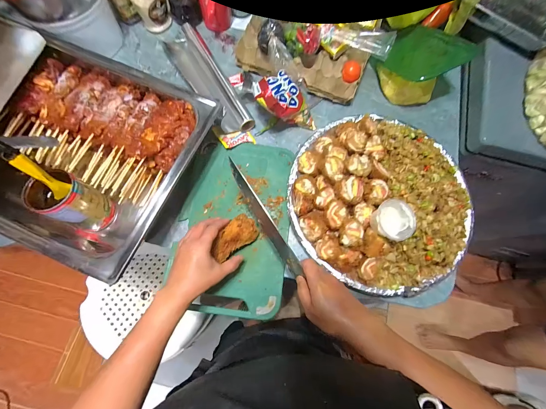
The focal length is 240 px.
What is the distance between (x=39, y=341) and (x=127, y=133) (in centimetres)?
128.7

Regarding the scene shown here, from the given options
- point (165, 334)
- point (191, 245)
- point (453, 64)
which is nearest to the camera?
point (165, 334)

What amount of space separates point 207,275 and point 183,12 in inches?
25.31

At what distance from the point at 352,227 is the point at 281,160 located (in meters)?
0.207

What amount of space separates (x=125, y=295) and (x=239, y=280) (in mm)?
375

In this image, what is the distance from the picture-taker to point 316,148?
0.492 meters

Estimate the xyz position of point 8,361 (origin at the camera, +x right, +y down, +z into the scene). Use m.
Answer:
(-1.188, 0.704, 1.071)

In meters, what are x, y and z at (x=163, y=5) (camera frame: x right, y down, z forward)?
(-0.262, -0.476, 0.570)

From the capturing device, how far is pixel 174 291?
333 millimetres

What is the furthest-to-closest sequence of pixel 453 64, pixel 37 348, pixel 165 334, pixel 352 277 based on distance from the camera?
pixel 37 348 → pixel 453 64 → pixel 352 277 → pixel 165 334

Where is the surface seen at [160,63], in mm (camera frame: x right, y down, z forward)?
(-273, -343, 578)

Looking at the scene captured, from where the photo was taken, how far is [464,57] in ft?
1.575

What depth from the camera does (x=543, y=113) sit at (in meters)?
0.471

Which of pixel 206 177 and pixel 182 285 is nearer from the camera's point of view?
pixel 182 285

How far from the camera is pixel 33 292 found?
3.697 ft

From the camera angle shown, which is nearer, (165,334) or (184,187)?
(165,334)

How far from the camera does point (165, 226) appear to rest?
1.547 ft

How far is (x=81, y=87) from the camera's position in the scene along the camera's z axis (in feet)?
1.555

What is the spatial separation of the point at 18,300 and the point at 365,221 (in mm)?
1586

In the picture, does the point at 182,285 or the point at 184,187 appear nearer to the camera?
the point at 182,285

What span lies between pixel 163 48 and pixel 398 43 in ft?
1.883

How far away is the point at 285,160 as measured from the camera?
510 mm

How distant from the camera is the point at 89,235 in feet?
1.488
